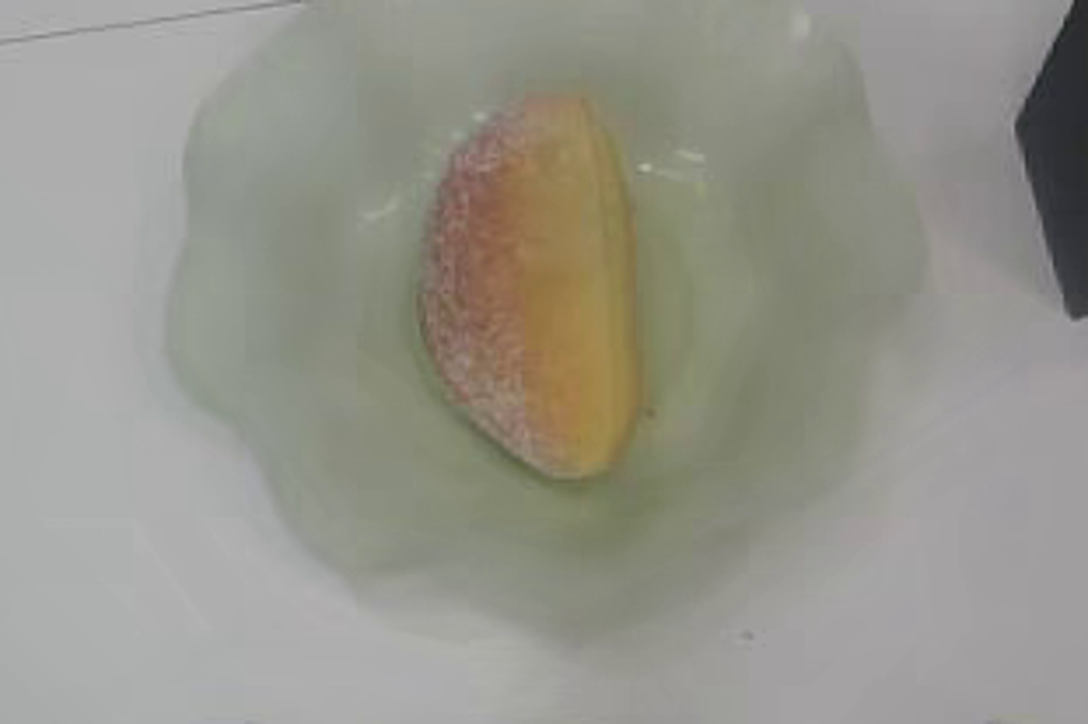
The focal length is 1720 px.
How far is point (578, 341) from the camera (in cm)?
48.4
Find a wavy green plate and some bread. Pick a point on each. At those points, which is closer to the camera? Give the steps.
Wavy green plate: pixel (778, 232), depth ≈ 53.6 cm
Bread: pixel (530, 236), depth ≈ 48.7 cm
Comparison: 48.7 < 53.6
Closer to the camera: bread
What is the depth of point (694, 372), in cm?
53.8
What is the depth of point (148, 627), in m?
0.521
